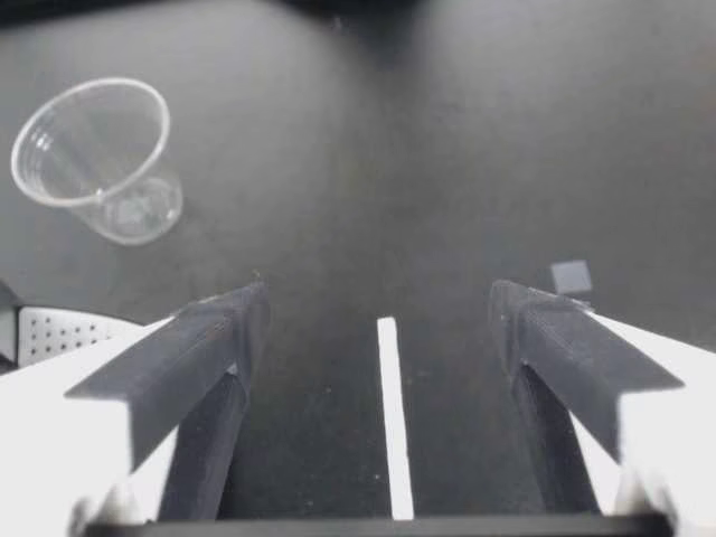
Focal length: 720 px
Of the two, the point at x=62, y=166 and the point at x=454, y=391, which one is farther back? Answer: The point at x=62, y=166
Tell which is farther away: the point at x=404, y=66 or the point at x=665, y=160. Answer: The point at x=404, y=66
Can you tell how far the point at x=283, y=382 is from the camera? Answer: Approximately 38.5 cm
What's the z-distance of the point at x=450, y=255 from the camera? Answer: Approximately 41.1 cm
